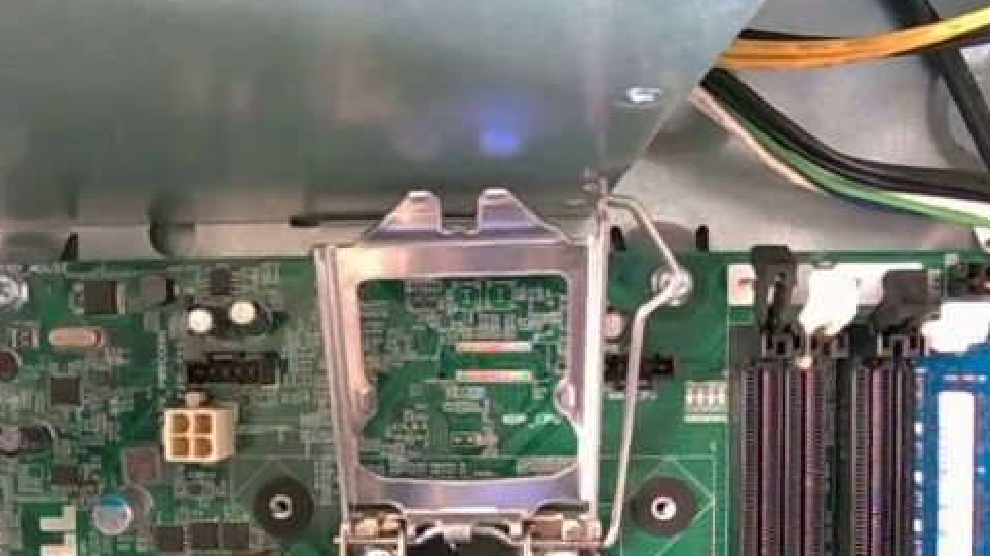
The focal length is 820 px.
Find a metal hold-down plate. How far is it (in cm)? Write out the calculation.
Position in the image: (508, 241)
Endpoints: (330, 377), (601, 371)
Apparent size = √((601 − 330)² + (377 − 371)²) = 271 px
Real size ≈ 4.7 cm
Distance from the camera = focal length × real size / apparent size = 820 × 4.7 / 271 = 14.2 cm
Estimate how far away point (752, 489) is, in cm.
15.3
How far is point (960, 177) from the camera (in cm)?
15.1
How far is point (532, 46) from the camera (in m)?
0.078
